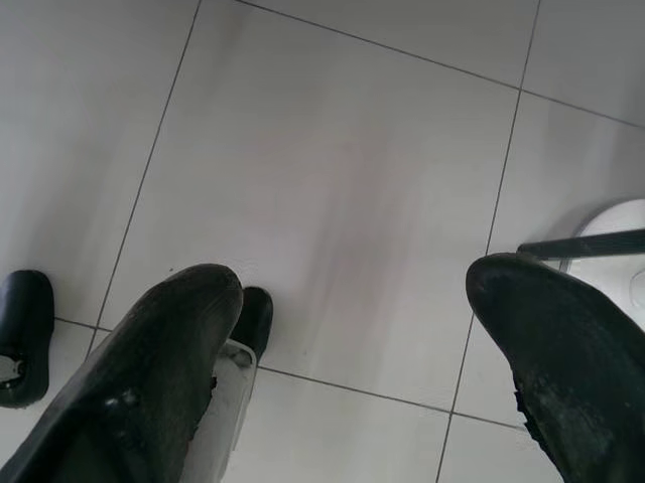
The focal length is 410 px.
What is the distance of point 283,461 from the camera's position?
60.4 cm

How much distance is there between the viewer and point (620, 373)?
5.8cm

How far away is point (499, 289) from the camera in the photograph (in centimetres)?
8.7

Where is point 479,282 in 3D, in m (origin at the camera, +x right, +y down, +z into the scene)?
(0.036, 0.011, 0.094)

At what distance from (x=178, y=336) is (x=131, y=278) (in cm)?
59.4

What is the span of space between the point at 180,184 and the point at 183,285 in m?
0.58

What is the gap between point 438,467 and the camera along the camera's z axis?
24.90 inches

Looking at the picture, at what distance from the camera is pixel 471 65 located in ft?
2.33

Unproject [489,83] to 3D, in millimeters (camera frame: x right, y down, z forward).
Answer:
(295, -270, 720)

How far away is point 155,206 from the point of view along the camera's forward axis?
2.023ft

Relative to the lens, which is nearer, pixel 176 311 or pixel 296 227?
pixel 176 311

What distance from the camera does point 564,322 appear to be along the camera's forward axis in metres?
0.07

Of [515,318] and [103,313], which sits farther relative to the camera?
[103,313]

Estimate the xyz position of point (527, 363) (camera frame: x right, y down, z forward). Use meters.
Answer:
(0.039, 0.025, 0.077)

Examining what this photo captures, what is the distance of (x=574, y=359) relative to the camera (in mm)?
65

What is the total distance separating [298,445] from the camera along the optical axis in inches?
24.00

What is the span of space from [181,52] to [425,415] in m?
0.69

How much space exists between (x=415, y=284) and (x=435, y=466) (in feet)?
0.93

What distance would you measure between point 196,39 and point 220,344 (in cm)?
68.0

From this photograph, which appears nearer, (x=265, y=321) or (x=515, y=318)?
(x=515, y=318)

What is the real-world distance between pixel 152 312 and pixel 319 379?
1.941ft
